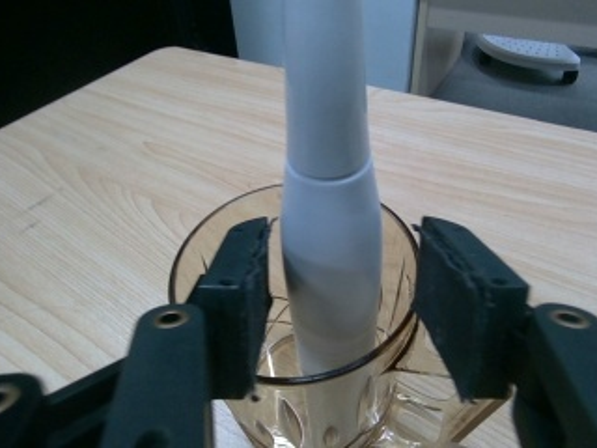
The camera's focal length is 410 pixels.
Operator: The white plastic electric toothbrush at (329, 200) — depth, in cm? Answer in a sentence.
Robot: That's 7.6 cm.
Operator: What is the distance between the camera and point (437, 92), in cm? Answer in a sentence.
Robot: I'd estimate 151.0 cm.
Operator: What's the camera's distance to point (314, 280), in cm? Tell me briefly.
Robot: Close to 8.7 cm.
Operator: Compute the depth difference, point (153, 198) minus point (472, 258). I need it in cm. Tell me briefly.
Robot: by 23.5 cm
